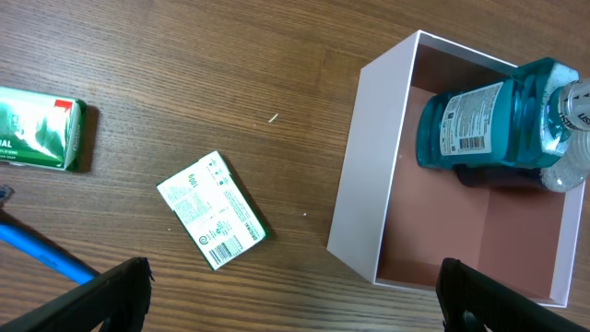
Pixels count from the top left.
If this photo were rotated 90 degrees counterclockwise, would the bottle at pixel <504, 124> end up above or below the green packet at pixel <41, 118>? Format: JSON
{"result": "above"}
Which of the green packet at pixel <41, 118> or the bottle at pixel <504, 124> could be slid left, as the camera sees it, without getting any closer to the other? Format: JSON
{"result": "the green packet"}
To tow the box at pixel <415, 219> closer to the centre of the photo, which side of it should the rope be tied to, right or left? Format: JSON
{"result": "left"}
